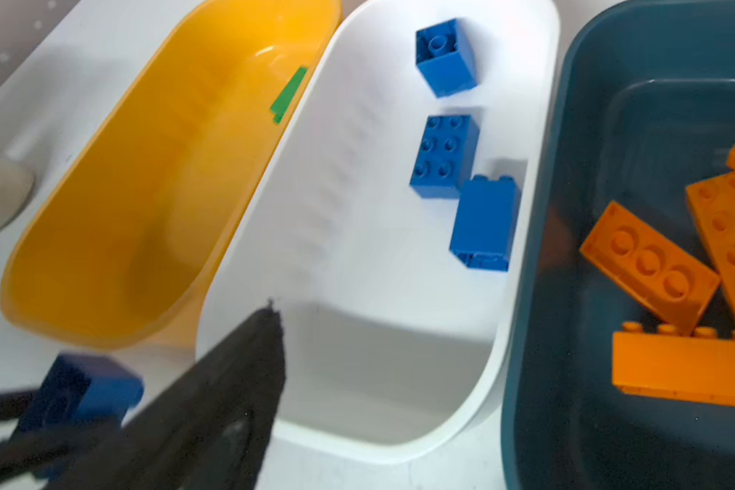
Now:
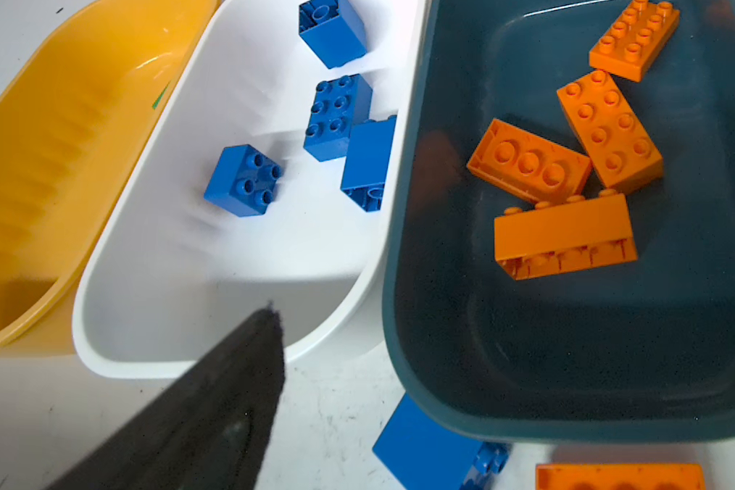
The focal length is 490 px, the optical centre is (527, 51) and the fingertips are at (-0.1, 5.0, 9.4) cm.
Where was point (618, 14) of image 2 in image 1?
out of view
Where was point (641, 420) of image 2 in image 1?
out of view
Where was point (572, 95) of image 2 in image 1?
[705, 197]
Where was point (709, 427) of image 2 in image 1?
out of view
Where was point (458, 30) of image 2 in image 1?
[581, 93]
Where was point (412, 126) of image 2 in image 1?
[538, 213]
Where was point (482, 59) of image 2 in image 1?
[601, 124]
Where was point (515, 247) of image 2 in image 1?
[635, 376]
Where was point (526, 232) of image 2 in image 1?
[649, 360]
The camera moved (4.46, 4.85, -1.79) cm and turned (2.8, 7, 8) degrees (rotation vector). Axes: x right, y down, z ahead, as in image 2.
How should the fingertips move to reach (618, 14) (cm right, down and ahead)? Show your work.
In image 1: out of view, so can't triangulate
Estimated depth: about 32.6 cm
Right of the camera = (x - centre x) * depth / focal length = (618 - 527) * 32.6 / 490 = 6.1 cm
Down from the camera = (y - centre y) * depth / focal length = (14 - 51) * 32.6 / 490 = -2.5 cm
Offset = (right, down, depth) - fingertips = (6.1, -2.5, 32.6) - (-0.1, 5.0, 9.4) = (6.2, -7.5, 23.2) cm
Would closing now pinch that exact spot? no
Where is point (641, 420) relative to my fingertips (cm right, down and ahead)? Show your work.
In image 1: out of view, so can't triangulate
Estimated depth: about 15.1 cm
Right of the camera: about 3.5 cm
Down from the camera: about 10.7 cm
Offset = (right, down, depth) - fingertips = (3.5, 10.7, 15.1) - (-0.1, 5.0, 9.4) = (3.6, 5.7, 5.7) cm
Would closing now pinch that exact spot? no
